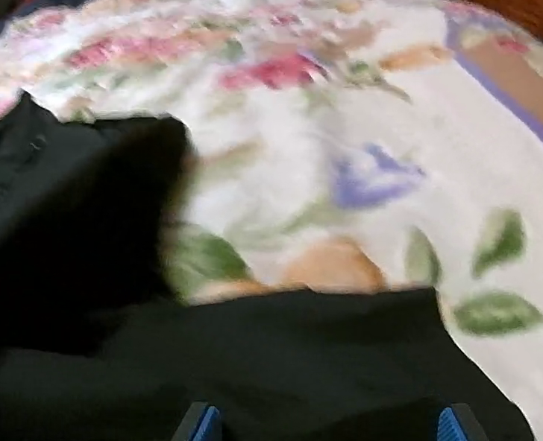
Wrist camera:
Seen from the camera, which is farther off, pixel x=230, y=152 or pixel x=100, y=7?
pixel x=100, y=7
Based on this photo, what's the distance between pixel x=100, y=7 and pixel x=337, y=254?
Just about 1349mm.
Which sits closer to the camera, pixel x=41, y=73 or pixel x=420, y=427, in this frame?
Pixel x=420, y=427 is the nearer one.
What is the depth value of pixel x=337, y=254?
Pixel x=337, y=254 sits about 255mm away.
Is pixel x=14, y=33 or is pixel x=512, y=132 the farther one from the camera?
The farther one is pixel x=14, y=33.
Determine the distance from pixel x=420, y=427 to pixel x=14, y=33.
approx 1581mm
